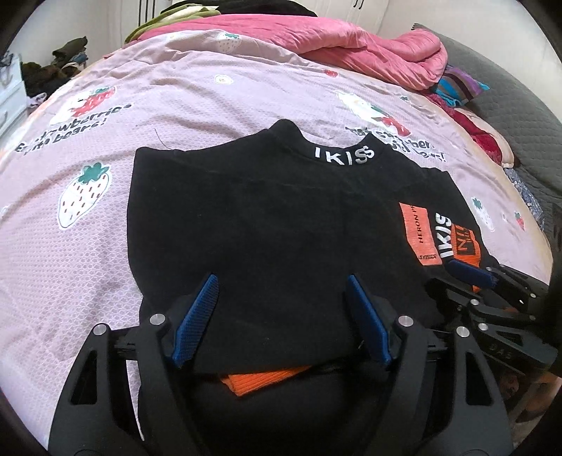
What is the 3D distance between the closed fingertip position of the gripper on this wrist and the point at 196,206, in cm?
7.5

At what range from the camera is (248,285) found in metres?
0.116

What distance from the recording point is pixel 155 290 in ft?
0.332

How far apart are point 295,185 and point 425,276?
5.53 inches

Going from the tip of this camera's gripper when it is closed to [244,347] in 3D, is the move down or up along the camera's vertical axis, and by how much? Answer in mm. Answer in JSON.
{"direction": "down", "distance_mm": 23}

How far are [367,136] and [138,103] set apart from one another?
332 millimetres

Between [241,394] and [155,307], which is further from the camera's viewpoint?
[155,307]

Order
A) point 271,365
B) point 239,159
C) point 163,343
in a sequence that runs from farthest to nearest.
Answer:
point 239,159 → point 271,365 → point 163,343

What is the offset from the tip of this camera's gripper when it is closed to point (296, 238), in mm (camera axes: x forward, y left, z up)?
(17, -11, 25)

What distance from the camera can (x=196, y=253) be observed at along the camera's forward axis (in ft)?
0.398

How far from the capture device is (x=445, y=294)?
0.130 metres

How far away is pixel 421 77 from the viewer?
0.809 meters

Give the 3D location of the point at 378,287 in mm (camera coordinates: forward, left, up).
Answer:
(140, -71, -46)

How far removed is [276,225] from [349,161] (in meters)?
0.137

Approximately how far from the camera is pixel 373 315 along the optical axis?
0.077 meters

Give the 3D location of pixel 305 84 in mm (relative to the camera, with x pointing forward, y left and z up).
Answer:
(372, -49, 281)

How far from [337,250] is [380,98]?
524 millimetres

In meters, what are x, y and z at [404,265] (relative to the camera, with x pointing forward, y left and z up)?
(0.156, -0.103, -0.035)

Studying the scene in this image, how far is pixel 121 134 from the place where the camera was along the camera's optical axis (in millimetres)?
186

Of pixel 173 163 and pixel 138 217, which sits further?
pixel 173 163

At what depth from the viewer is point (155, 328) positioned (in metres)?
0.063

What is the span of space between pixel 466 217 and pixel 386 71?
88.6 cm

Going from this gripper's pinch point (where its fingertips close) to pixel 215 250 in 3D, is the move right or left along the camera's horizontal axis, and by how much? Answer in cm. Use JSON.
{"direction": "left", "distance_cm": 3.9}

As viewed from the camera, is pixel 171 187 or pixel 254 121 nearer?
pixel 171 187

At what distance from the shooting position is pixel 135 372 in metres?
0.082

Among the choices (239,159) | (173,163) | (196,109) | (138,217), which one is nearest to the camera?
(138,217)

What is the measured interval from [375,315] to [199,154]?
0.594 ft
